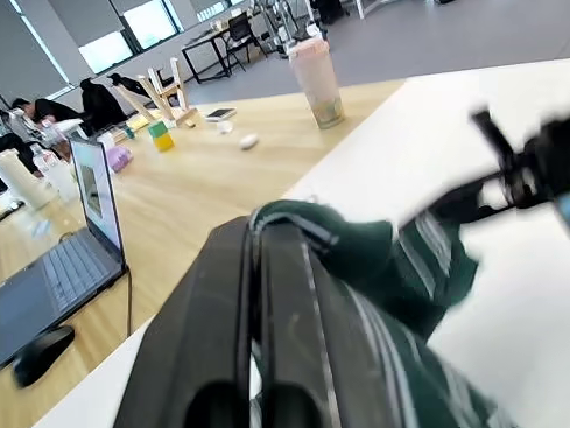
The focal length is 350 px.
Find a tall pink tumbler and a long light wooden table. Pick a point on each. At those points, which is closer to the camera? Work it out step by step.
Tall pink tumbler: pixel (317, 82), depth ≈ 71.2 cm
Long light wooden table: pixel (202, 177), depth ≈ 80.8 cm
Comparison: 71.2 < 80.8
Answer: tall pink tumbler
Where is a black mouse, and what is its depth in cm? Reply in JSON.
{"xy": [46, 353], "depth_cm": 50.9}
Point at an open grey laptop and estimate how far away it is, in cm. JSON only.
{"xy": [63, 258], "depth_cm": 74.1}
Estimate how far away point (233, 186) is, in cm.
71.2
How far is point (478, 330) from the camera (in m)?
0.30
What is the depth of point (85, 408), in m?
0.40
